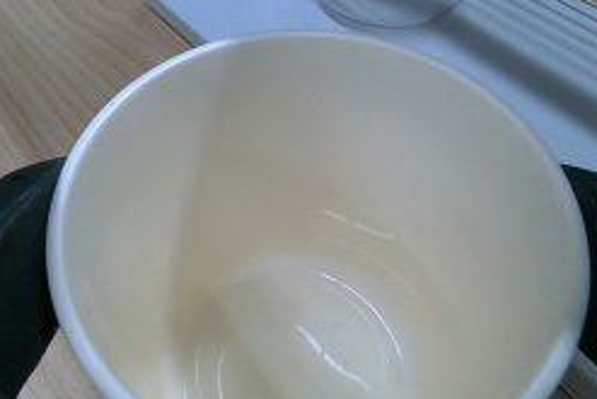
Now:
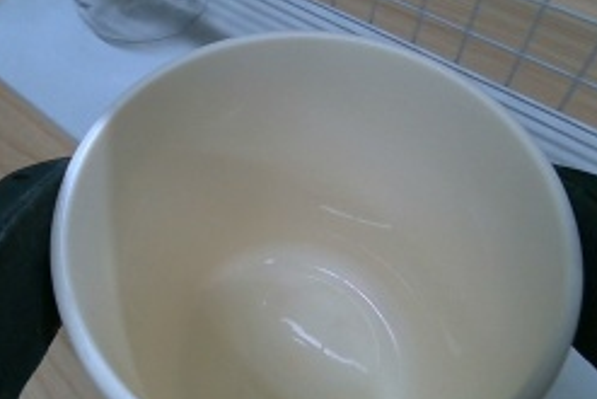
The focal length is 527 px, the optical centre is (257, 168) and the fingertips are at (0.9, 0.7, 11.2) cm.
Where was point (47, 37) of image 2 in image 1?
[264, 6]
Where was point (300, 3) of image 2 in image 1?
out of view
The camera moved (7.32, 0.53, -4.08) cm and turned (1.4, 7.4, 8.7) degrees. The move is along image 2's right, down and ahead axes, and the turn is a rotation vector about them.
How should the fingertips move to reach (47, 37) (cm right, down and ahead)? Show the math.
Same point in image 1: (264, 6)
Lens distortion: small
With the camera's turn undone = (264, 6) rotated by (-1.4, -7.4, -8.7) degrees = (172, 24)
Parallax in x = 172 - 47 = 125 px
Pixels from centre = 172 - 257 = -85 px
Depth = (focal length × move right - pixels from centre × move ahead) / parallax = (527 × 7.32 - (-85) × (-4.08)) / 125 = (3857.64 - 346.8) / 125 = 3510.84 / 125 = 28.1 cm
Right of the camera = (x - centre x) × depth / focal length = (47 - 257) × 28.1 / 527 = -11.2 cm
Down from the camera = (y - centre y) × depth / focal length = (37 - 168) × 28.1 / 527 = -7.0 cm
Offset = (right, down, depth) - fingertips = (-11.2, -7.0, 28.1) - (0.9, 0.7, 11.2) = (-12.1, -7.7, 16.9) cm
Between the fingers? no
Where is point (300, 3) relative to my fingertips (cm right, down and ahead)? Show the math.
Same point in image 1: out of view, so can't triangulate
Depth ≈ 28.9 cm
Right of the camera = (x - centre x) × depth / focal length = (300 - 257) × 28.9 / 527 = 2.4 cm
Down from the camera = (y - centre y) × depth / focal length = (3 - 168) × 28.9 / 527 = -9.0 cm
Offset = (right, down, depth) - fingertips = (2.4, -9.0, 28.9) - (0.9, 0.7, 11.2) = (1.5, -9.7, 17.7) cm
Between the fingers? no
